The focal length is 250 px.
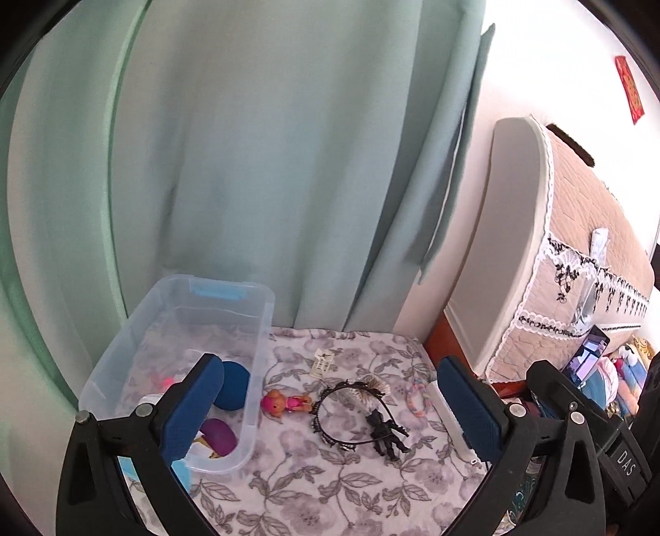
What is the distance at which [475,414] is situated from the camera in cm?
7.2

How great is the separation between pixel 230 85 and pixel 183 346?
0.478 m

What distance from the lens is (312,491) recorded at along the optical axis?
0.268 m

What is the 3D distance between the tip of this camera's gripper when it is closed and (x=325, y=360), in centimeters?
34.3

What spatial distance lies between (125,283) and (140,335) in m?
0.155

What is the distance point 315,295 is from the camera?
486 mm

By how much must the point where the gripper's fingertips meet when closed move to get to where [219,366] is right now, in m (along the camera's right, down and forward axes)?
(-0.050, 0.004, -0.026)

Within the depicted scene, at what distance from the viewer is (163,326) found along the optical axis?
0.369 m

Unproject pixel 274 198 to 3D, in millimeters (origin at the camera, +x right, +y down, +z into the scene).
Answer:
(-85, -134, 380)

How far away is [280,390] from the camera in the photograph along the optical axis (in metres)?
0.420

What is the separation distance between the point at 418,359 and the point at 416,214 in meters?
0.330

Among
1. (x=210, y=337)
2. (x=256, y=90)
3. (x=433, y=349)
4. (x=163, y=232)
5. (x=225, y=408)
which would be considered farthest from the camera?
(x=433, y=349)

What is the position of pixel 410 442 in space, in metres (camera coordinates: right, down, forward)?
(0.140, 0.273, 0.355)

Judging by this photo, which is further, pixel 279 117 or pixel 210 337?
pixel 210 337

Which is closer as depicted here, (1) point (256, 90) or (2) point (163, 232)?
(1) point (256, 90)

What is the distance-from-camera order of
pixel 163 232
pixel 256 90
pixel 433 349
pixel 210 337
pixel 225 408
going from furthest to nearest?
pixel 433 349 > pixel 210 337 > pixel 163 232 > pixel 225 408 > pixel 256 90

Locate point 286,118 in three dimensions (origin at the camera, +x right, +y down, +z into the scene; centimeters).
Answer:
(-6.2, -23.8, 30.8)

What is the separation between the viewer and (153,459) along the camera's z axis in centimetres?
4.4

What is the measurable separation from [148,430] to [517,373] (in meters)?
0.582

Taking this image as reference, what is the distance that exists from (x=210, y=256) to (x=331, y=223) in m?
0.216

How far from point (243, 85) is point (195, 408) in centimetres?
37.6

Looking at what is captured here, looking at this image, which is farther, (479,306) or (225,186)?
(479,306)

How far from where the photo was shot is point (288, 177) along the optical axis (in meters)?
0.366

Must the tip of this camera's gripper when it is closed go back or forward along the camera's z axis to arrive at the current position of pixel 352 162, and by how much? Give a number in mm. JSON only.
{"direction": "forward", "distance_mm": 207}

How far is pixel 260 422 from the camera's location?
0.355 meters

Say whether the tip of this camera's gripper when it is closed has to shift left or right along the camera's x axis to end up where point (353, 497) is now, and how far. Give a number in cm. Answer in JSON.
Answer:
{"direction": "right", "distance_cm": 3.5}

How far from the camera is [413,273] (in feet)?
1.663
